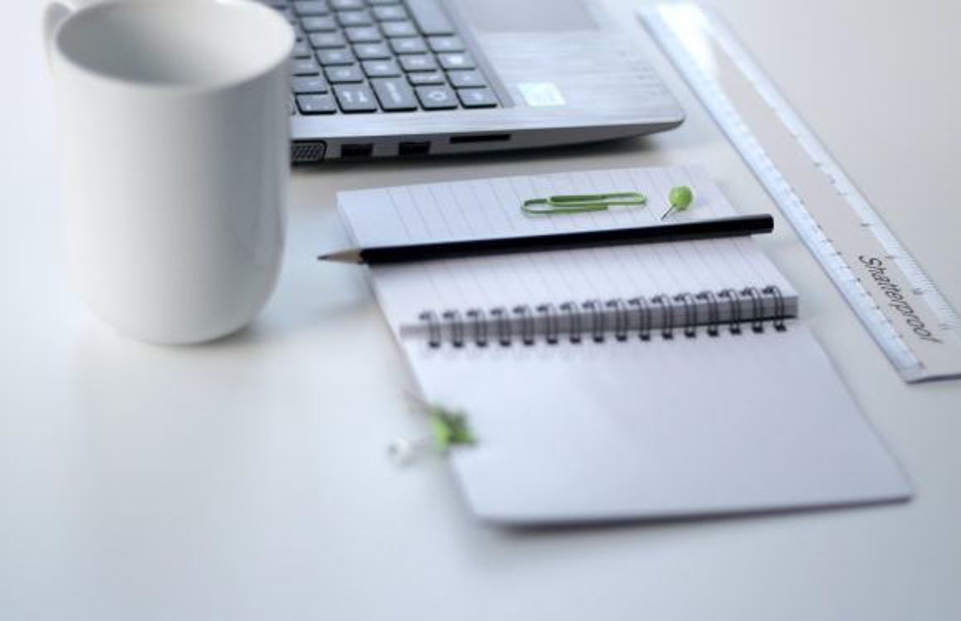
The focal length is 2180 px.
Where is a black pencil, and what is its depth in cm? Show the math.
Pixel: (557, 240)
Edge pixels: (318, 257), (772, 224)
Size in pixels = sqrt((772 - 318)^2 + (257 - 224)^2) = 455 px
True size ≈ 17.6 cm
Depth = focal length * true size / size in pixels = 2180 * 17.6 / 455 = 84.3 cm
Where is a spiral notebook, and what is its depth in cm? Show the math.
Pixel: (617, 361)
Edge pixels: (343, 217), (905, 491)
Size in pixels = sqrt((905 - 343)^2 + (491 - 217)^2) = 625 px
True size ≈ 22.7 cm
Depth = focal length * true size / size in pixels = 2180 * 22.7 / 625 = 79.2 cm
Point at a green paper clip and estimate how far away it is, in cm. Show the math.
Pixel: (580, 202)
Edge pixels: (521, 207), (647, 199)
Size in pixels = sqrt((647 - 521)^2 + (207 - 199)^2) = 126 px
True size ≈ 5.1 cm
Depth = focal length * true size / size in pixels = 2180 * 5.1 / 126 = 88.2 cm
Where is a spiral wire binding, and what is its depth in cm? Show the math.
Pixel: (607, 318)
Edge pixels: (428, 328), (786, 305)
Size in pixels = sqrt((786 - 428)^2 + (328 - 305)^2) = 359 px
True size ≈ 13.3 cm
Depth = focal length * true size / size in pixels = 2180 * 13.3 / 359 = 80.8 cm
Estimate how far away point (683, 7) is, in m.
1.071
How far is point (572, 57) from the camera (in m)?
0.982
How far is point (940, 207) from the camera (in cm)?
93.1
